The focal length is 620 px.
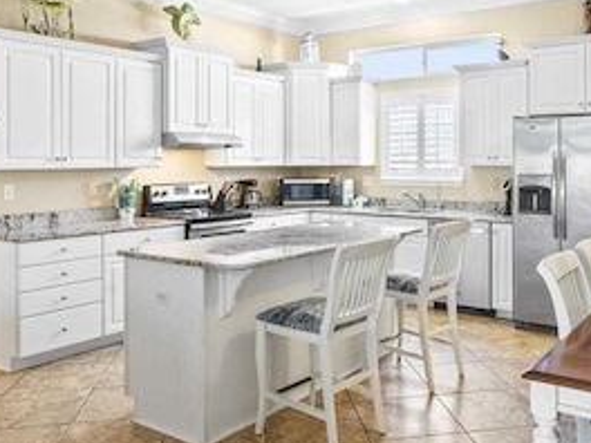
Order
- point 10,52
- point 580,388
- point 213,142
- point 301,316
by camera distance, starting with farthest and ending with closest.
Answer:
point 213,142, point 10,52, point 301,316, point 580,388

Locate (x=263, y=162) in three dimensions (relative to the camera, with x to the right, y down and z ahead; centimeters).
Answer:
(-30, -63, 638)

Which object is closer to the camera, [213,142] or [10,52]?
[10,52]

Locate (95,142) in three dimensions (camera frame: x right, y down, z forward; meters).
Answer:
(-1.51, -0.64, 4.96)

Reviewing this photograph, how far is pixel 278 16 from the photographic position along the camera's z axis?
6662 millimetres

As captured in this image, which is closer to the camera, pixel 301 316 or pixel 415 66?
pixel 301 316

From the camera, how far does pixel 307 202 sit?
21.7ft

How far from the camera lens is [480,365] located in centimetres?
418

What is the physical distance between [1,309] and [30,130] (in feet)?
4.03

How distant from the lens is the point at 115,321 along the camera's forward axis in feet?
16.2

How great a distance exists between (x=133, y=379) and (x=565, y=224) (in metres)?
3.33

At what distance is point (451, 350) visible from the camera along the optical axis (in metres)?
4.54

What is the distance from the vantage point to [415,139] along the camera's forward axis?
6.25 meters

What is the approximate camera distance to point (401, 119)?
6.34 m

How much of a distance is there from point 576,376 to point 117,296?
12.6 ft

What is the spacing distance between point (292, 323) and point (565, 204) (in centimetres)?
277

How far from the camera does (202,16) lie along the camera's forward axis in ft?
19.7

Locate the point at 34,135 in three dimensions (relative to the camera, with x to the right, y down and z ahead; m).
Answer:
(-1.82, -0.64, 4.61)

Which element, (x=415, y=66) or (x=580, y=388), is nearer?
(x=580, y=388)

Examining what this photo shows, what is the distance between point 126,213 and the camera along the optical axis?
17.5ft

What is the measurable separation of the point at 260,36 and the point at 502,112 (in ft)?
9.11

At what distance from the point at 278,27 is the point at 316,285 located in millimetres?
3926

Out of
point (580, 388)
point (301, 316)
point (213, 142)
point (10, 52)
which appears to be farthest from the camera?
point (213, 142)
